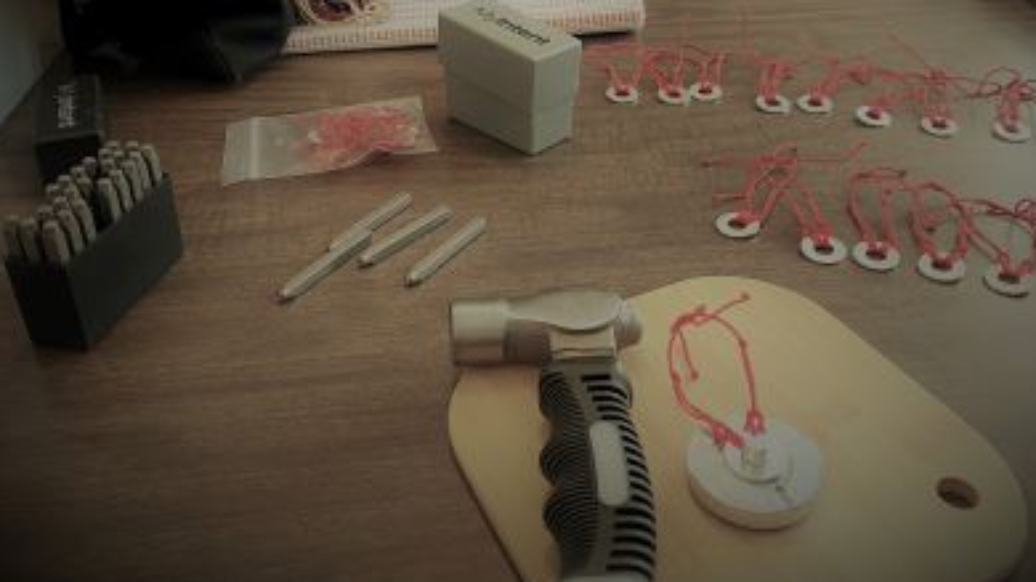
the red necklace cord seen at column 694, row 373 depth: 666 millimetres.
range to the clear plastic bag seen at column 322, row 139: 832 millimetres.
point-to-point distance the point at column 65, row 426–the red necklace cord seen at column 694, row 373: 328 millimetres.
